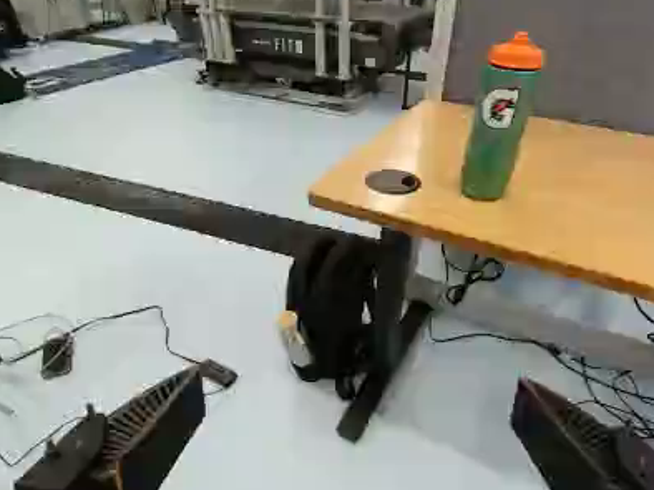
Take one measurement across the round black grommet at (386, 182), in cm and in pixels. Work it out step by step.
True size ≈ 9.3 cm
Edge pixels: (366, 182), (420, 182)
Size in the image = 420 − 366 = 54 px
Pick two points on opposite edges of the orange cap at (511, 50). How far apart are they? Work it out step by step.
True size ≈ 6.4 cm
Edge pixels: (490, 50), (541, 50)
Size in the image = 541 − 490 = 51 px
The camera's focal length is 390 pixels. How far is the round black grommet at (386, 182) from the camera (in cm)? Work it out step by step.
Depth = focal length × true size ÷ size in the image = 390 × 9.3 ÷ 54 = 67.2 cm
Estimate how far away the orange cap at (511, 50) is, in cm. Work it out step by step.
Depth = focal length × true size ÷ size in the image = 390 × 6.4 ÷ 51 = 48.9 cm
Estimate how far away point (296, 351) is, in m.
1.14
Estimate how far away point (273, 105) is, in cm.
317.4
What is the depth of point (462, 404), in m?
1.19
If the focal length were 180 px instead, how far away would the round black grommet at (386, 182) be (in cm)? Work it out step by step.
Depth = focal length × true size ÷ size in the image = 180 × 9.3 ÷ 54 = 31.0 cm
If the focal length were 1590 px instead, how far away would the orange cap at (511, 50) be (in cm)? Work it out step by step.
Depth = focal length × true size ÷ size in the image = 1590 × 6.4 ÷ 51 = 199.5 cm
